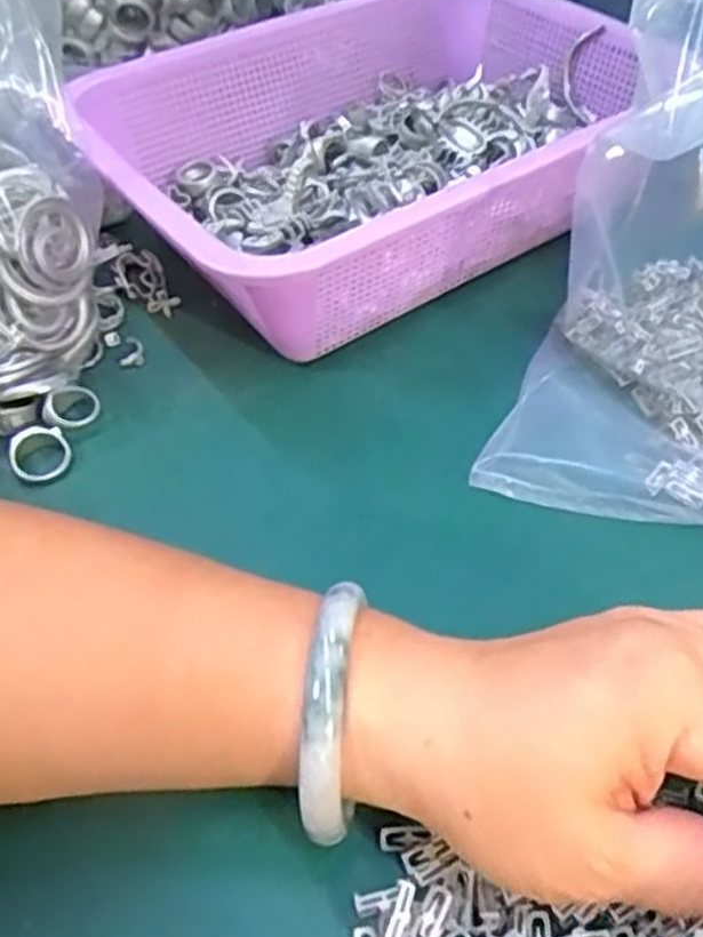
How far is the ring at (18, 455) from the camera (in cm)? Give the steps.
Opposite edges: (7, 455), (72, 455)
Real size ≈ 2.7 cm
Apparent size = 72 - 7 = 65 px
Focal length ≈ 850 px
Distance from the camera = focal length * real size / apparent size = 850 * 2.7 / 65 = 35.3 cm
